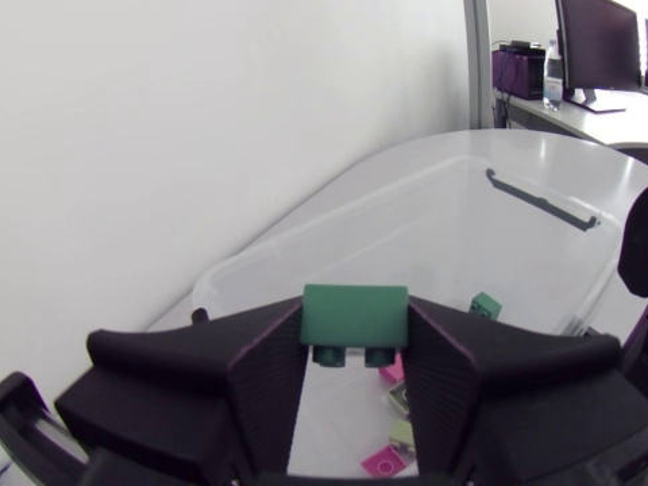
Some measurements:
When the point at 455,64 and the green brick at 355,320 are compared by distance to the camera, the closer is the green brick at 355,320.
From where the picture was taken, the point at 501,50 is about 39 inches away.
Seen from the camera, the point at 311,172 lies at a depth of 25 inches.
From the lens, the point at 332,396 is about 12 inches away.
